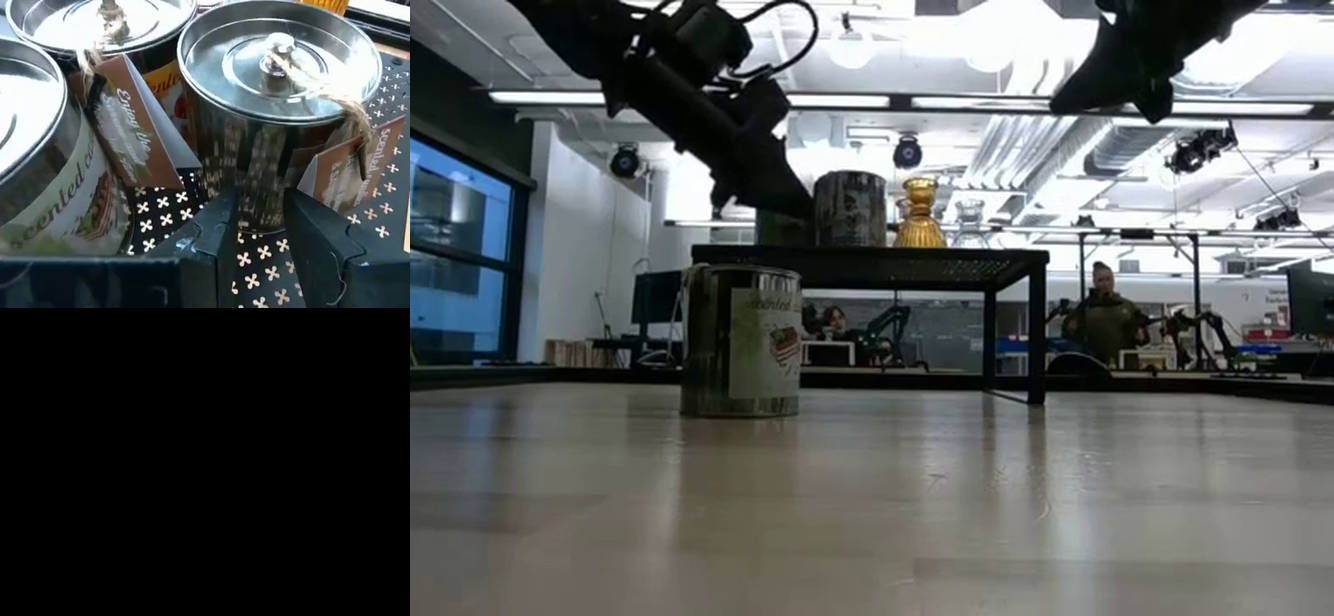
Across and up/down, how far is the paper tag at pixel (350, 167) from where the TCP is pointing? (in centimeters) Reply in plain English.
2.8 cm to the right and 2.0 cm up.

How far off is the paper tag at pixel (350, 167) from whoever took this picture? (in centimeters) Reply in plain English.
It's roughly 9.3 cm from the lens.

